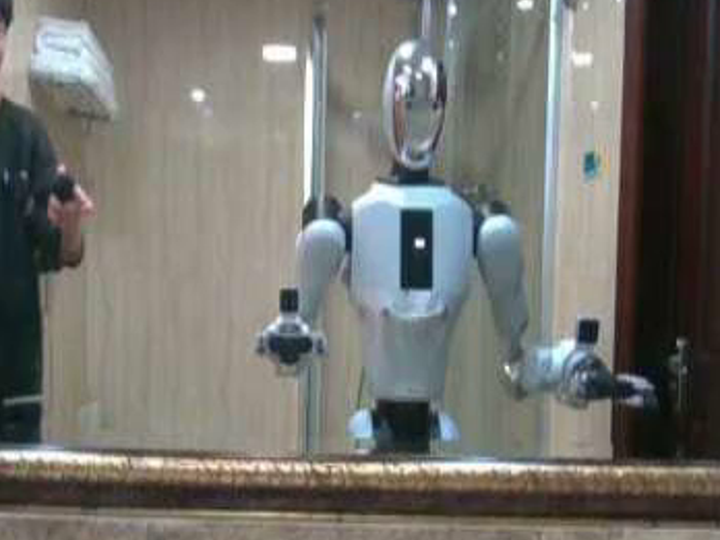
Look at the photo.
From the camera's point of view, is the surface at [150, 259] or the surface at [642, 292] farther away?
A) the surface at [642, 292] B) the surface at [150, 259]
B)
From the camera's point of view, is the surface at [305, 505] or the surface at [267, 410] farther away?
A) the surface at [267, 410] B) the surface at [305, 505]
A)
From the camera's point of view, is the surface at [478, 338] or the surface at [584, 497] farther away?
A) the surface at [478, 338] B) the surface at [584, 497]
A)
